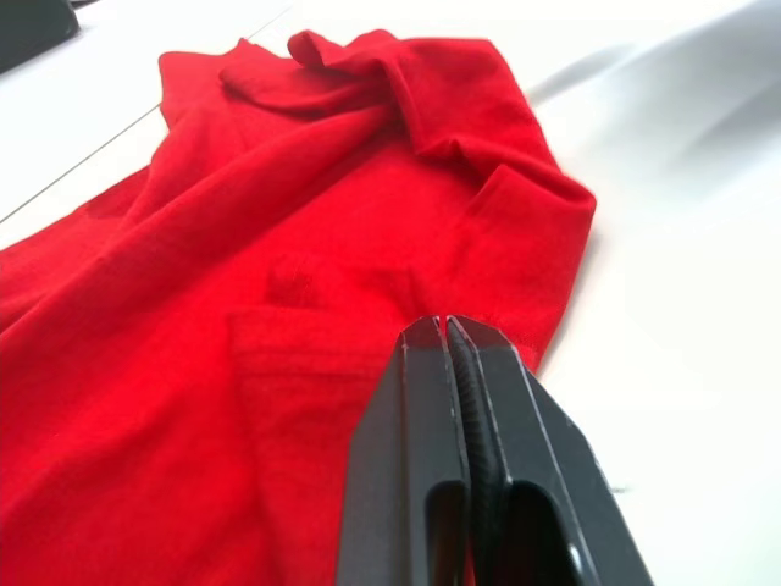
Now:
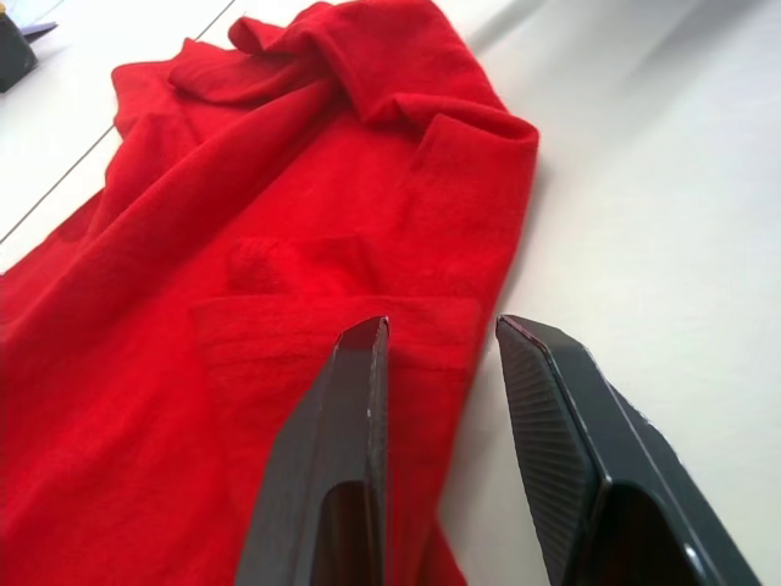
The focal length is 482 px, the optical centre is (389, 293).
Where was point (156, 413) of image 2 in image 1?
[187, 416]
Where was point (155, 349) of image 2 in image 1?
[190, 349]
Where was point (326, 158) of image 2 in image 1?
[379, 183]
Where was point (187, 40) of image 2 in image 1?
[242, 40]
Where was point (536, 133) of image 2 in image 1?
[593, 200]
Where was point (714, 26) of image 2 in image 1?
[760, 125]
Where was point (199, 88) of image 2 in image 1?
[249, 90]
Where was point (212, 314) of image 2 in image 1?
[260, 325]
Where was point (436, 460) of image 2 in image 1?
hidden
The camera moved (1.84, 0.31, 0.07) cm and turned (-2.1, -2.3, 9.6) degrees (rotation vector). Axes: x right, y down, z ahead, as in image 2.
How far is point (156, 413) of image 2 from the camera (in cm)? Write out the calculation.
Match in image 1: (187, 416)
Lens distortion: small
With the camera's turn undone = (187, 416) rotated by (2.1, 2.3, -9.6) degrees = (232, 425)
Parallax in x = 232 − 156 = 76 px
Pixels from centre = 232 − 389 = -157 px
Depth = (focal length × move right − pixels from centre × move ahead) ÷ parallax = (482 × 1.84 − (-157) × 0.07) ÷ 76 = (886.88 − (-10.99)) ÷ 76 = 897.87 ÷ 76 = 11.8 cm
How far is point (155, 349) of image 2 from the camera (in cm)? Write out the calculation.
Match in image 1: (190, 349)
Lens distortion: small
With the camera's turn undone = (190, 349) rotated by (2.1, 2.3, -9.6) degrees = (223, 361)
Parallax in x = 223 − 155 = 68 px
Pixels from centre = 223 − 389 = -166 px
Depth = (focal length × move right − pixels from centre × move ahead) ÷ parallax = (482 × 1.84 − (-166) × 0.07) ÷ 68 = (886.88 − (-11.62)) ÷ 68 = 898.5 ÷ 68 = 13.2 cm
